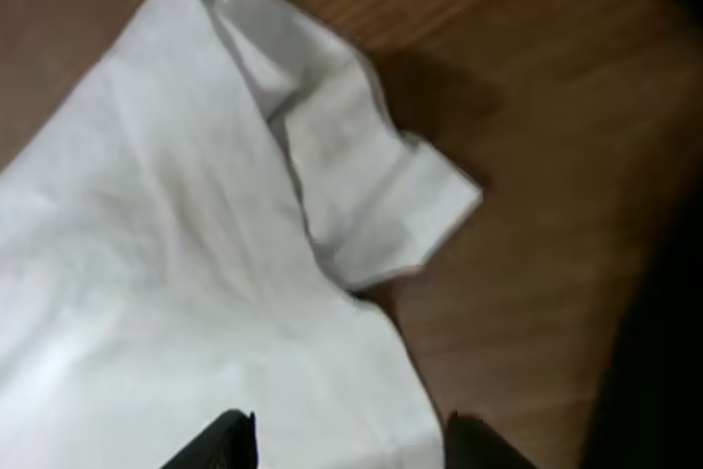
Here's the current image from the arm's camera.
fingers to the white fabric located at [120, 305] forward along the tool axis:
12.4 cm
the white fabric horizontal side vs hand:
left
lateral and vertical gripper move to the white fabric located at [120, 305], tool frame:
10.3 cm left and 4.8 cm down
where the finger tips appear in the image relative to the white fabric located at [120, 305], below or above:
below
